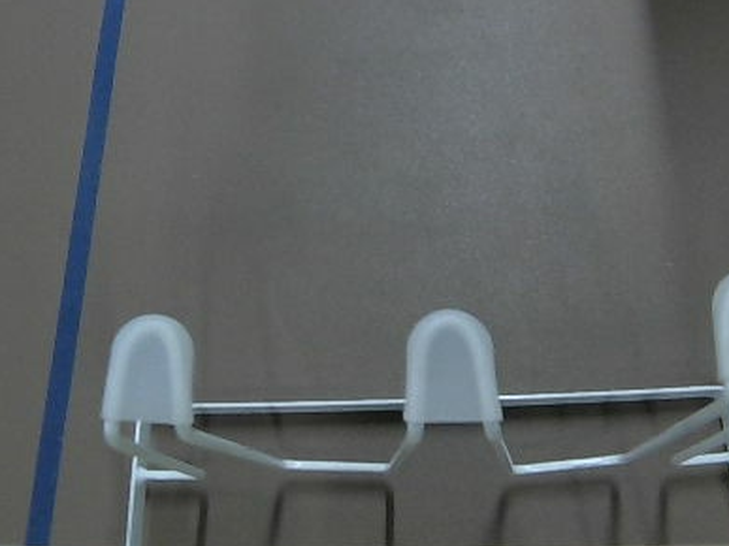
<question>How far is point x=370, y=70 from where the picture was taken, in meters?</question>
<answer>0.399 m.</answer>
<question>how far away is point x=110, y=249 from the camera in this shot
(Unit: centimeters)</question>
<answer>38.1 cm.</answer>
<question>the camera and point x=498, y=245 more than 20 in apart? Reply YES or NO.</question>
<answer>NO.</answer>
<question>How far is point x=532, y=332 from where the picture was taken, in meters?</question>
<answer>0.353 m.</answer>
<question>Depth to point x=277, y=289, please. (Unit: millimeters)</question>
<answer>368 mm.</answer>
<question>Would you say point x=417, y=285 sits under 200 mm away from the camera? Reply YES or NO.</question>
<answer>NO.</answer>
